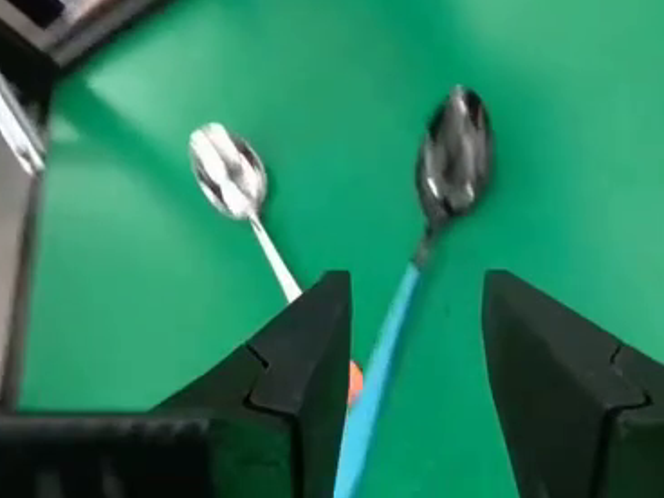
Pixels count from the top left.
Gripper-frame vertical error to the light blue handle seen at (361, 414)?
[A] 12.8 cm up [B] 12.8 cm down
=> B
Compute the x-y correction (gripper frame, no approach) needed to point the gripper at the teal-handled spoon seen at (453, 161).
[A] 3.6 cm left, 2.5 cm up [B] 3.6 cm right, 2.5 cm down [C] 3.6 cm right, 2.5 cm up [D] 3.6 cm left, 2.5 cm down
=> B
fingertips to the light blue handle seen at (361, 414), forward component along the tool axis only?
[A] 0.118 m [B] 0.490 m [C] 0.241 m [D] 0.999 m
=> A
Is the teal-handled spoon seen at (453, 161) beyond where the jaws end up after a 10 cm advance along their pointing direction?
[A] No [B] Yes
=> B
